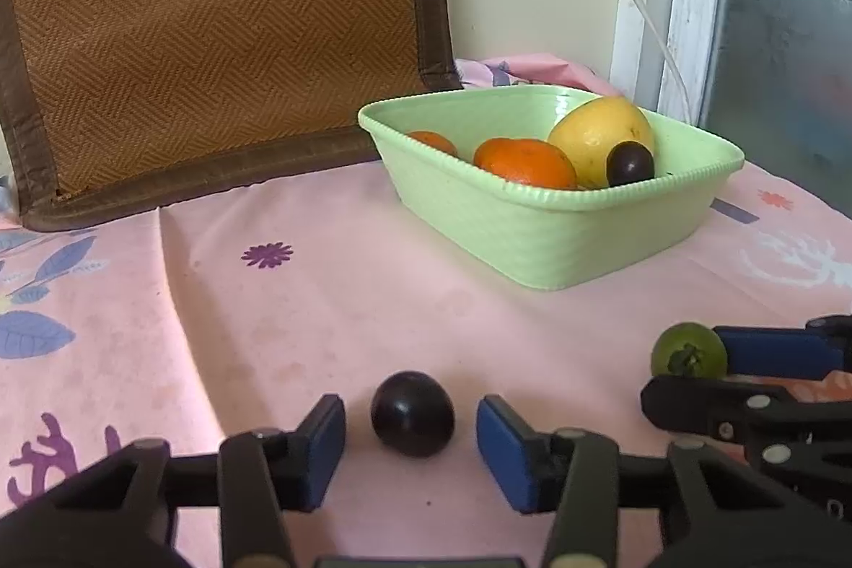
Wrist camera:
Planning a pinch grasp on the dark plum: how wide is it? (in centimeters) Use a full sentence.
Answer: A grasp on the dark plum requires a jaw opening of about 2.4cm.
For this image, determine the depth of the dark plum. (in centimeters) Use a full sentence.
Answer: The distance between the lens and the dark plum is 14.8cm.
